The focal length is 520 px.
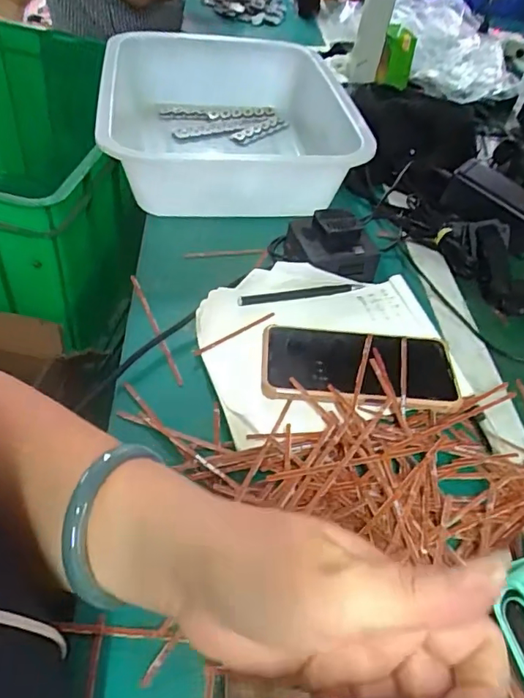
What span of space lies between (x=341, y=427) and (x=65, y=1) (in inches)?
52.59

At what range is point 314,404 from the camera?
42.1cm

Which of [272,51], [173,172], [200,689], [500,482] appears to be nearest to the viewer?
[200,689]

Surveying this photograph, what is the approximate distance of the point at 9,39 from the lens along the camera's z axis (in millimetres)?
1122

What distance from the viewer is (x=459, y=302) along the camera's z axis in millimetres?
545

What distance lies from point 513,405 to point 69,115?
122.2 cm

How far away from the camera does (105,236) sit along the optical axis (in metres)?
0.83

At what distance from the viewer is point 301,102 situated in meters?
0.84

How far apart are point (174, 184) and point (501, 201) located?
375 millimetres

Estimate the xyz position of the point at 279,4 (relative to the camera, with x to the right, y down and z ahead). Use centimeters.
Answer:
(4.0, -80.9, 123.0)

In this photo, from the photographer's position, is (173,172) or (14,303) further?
(14,303)

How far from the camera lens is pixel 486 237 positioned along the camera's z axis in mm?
577

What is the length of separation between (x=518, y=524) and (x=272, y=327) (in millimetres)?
245

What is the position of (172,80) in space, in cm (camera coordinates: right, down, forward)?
(-14.4, -43.3, 84.4)

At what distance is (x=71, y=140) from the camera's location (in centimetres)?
131.3

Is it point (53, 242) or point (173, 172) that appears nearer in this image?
point (173, 172)

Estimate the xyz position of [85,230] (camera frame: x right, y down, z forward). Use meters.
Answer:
(-0.276, -0.187, 0.824)

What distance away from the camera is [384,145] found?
2.382 feet

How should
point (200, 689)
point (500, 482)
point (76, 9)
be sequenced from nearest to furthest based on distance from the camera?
point (200, 689) → point (500, 482) → point (76, 9)

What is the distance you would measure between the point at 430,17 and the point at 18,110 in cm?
95.3

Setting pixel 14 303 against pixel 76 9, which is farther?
pixel 76 9

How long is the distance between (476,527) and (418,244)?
0.35m

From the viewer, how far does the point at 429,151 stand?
0.70m
